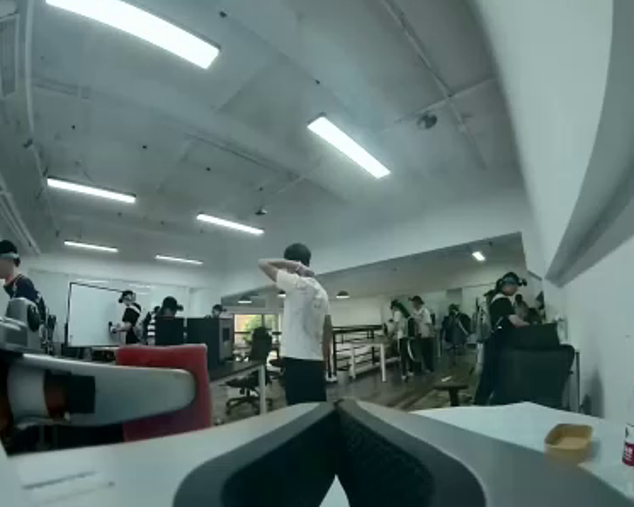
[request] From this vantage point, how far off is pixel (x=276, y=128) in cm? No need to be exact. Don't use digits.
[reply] two hundred ninety-five centimetres
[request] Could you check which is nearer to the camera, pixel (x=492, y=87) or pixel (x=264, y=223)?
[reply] pixel (x=492, y=87)
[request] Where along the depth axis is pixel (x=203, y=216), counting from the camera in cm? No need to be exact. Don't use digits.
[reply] four hundred five centimetres
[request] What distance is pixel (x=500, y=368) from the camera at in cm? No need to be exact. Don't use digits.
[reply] one hundred thirty-two centimetres
